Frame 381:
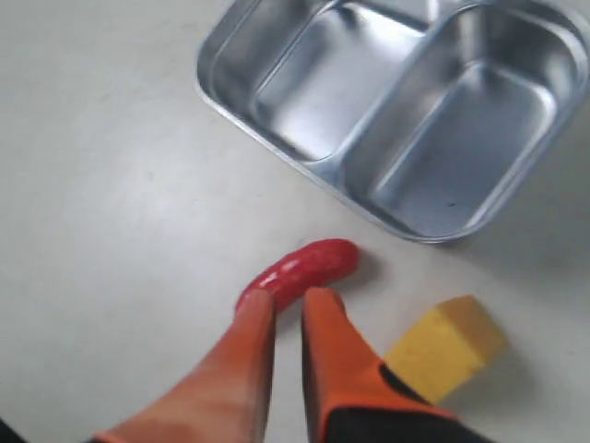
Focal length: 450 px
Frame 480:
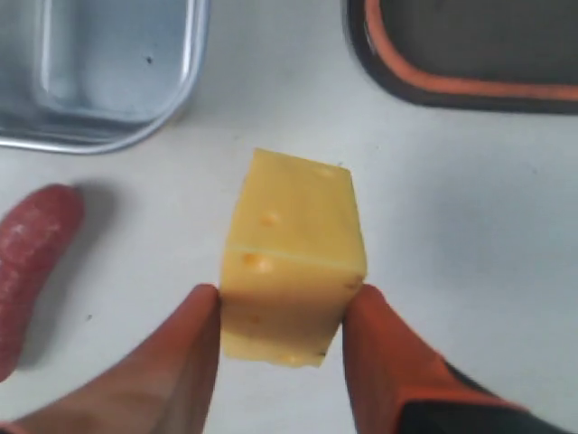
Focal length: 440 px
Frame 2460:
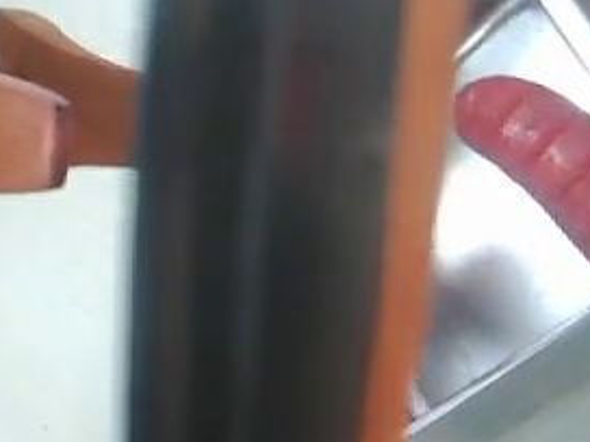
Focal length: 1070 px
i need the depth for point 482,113 12.2 in from the camera.
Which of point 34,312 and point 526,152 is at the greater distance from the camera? I'd go with point 34,312.
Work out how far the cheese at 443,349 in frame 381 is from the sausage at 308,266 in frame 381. Somewhere around 3.5 in.
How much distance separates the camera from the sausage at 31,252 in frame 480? Its depth is about 7.2 in.
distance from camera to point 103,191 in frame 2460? Its depth is about 20.3 in.
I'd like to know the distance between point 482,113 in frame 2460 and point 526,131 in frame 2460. Around 0.6 in.
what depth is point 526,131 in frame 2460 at It's roughly 11.9 in from the lens.
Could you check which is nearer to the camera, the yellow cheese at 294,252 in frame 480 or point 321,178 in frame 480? It looks like the yellow cheese at 294,252 in frame 480 is nearer.
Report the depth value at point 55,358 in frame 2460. It's roughly 20.0 in from the lens.
